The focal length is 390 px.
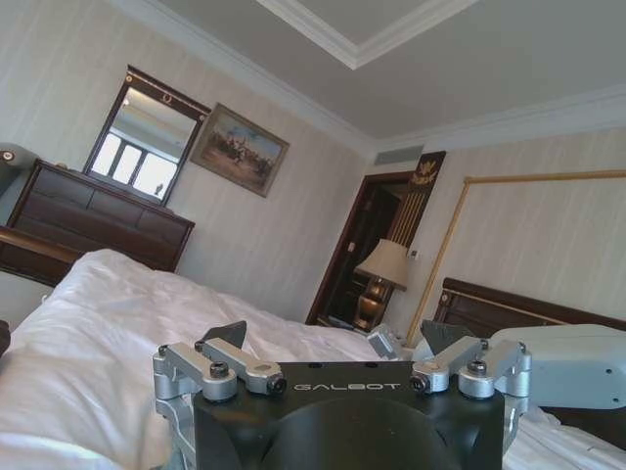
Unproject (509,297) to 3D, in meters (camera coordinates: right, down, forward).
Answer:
(1.139, 0.324, 2.256)

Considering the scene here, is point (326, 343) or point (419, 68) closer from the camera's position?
point (326, 343)

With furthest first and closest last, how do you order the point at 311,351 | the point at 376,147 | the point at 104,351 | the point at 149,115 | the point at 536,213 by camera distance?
the point at 376,147 > the point at 149,115 > the point at 536,213 > the point at 311,351 > the point at 104,351

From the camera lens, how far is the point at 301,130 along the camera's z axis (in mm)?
3963

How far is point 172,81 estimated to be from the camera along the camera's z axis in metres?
3.407

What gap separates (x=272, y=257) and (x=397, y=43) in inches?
88.72

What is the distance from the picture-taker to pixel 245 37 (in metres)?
3.253

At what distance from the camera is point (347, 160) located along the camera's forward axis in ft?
13.870

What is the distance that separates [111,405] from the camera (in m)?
0.460

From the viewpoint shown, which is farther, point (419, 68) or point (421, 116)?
point (421, 116)

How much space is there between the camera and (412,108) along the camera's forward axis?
331.9 centimetres

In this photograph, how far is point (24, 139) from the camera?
9.877ft

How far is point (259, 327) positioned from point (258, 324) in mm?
53

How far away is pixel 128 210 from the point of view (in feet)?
9.658

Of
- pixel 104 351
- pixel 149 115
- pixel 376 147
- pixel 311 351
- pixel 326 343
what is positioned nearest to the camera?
pixel 104 351

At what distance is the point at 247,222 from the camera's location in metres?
3.810

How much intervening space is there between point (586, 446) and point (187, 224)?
2810mm

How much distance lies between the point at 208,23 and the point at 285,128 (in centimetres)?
112.9

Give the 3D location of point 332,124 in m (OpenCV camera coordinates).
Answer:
(0.180, -1.245, 4.102)

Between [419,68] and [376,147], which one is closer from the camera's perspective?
[419,68]

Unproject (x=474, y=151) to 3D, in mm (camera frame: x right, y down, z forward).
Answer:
(1255, -712, 3019)

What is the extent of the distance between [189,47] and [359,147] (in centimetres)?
195.6

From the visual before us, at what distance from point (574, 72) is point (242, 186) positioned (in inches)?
107.47
